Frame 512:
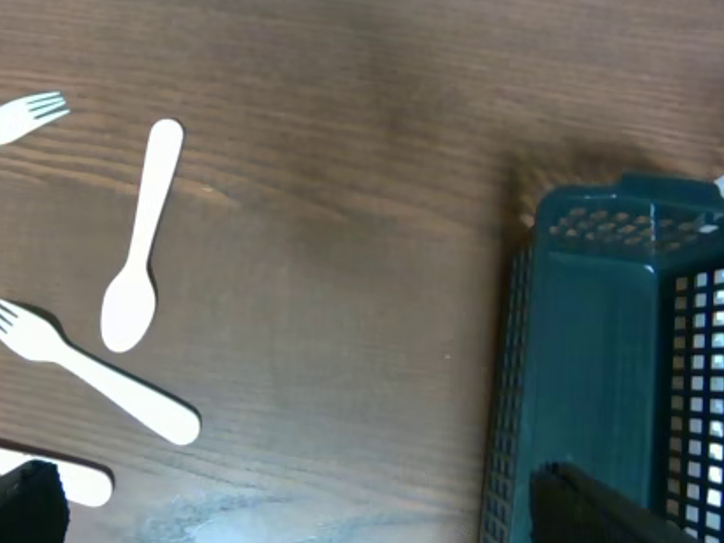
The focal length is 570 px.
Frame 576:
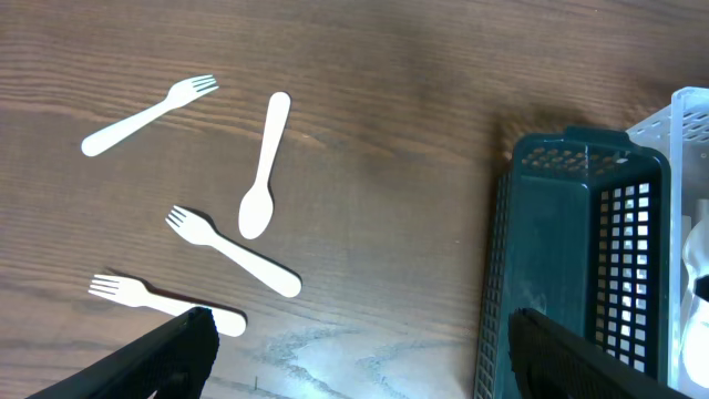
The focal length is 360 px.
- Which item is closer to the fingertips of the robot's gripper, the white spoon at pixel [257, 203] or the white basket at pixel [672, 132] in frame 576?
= white spoon
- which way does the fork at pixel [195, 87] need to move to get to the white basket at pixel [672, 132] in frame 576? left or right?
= right
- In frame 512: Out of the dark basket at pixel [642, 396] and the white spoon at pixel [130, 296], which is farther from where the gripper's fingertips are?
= dark basket
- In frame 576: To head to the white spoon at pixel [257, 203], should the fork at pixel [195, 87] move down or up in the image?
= down
